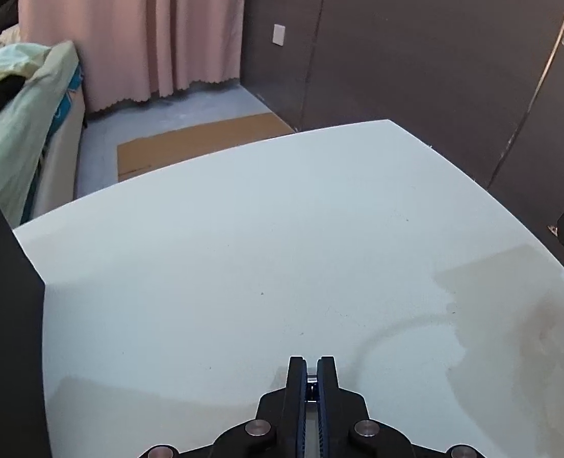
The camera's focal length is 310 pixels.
Of pixel (522, 108) and pixel (428, 85), the one with the larger depth is pixel (428, 85).
From the lens, pixel (517, 332) is about 13 centimetres away.
The real-world distance between pixel (178, 332) and pixel (522, 108) is approximately 62 centimetres.
Checking pixel (249, 363) against pixel (403, 61), the farther from the camera turns out to be pixel (403, 61).
The image puts pixel (360, 169) at a depth of 23 centimetres.
